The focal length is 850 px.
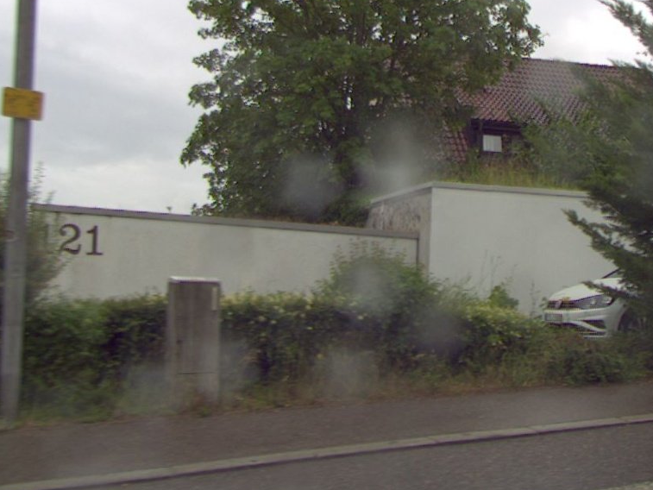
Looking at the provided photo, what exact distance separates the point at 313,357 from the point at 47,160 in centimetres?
279

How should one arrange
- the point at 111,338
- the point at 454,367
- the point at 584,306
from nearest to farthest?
the point at 111,338
the point at 454,367
the point at 584,306

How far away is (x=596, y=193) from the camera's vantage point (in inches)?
380

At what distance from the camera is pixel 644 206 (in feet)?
31.3

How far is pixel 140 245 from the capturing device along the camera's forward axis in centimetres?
1256

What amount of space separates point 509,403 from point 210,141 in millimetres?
17285

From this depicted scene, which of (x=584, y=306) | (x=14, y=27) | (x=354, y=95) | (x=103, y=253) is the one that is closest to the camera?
(x=14, y=27)

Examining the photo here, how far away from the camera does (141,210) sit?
12515 millimetres

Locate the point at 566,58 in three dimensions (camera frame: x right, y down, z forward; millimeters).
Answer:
(2904, -2167, 10163)

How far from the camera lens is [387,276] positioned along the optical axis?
26.9ft

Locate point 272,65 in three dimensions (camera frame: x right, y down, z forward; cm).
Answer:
(-109, -349, 1731)

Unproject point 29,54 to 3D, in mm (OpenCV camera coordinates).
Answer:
(-2206, -1362, 6431)

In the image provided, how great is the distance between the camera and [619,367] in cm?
895

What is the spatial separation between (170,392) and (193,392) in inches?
7.4

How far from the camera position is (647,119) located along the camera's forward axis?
936cm

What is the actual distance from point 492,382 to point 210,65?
1446cm

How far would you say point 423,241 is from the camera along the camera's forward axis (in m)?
12.8

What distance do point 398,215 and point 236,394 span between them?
7536 mm

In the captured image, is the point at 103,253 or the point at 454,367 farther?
the point at 103,253

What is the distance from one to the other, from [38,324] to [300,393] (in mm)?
2241

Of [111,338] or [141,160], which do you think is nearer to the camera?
[111,338]

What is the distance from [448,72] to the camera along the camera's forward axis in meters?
21.3

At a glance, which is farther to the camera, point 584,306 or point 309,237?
point 309,237
